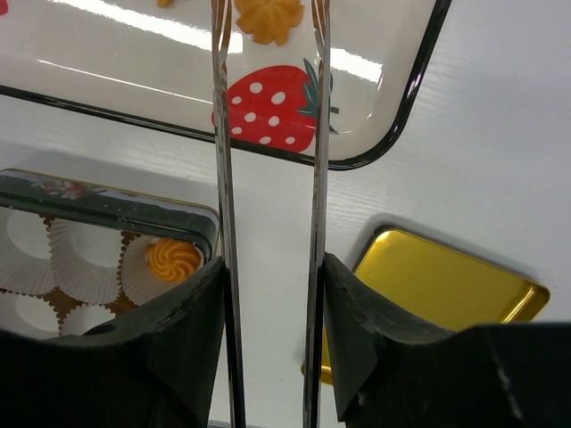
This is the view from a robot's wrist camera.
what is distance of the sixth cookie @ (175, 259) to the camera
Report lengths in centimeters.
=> 27.5
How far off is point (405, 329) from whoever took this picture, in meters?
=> 0.071
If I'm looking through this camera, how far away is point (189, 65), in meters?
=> 0.231
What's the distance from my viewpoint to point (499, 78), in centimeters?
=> 24.2
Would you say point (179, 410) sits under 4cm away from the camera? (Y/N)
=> N
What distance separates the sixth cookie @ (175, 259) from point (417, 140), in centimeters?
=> 20.5
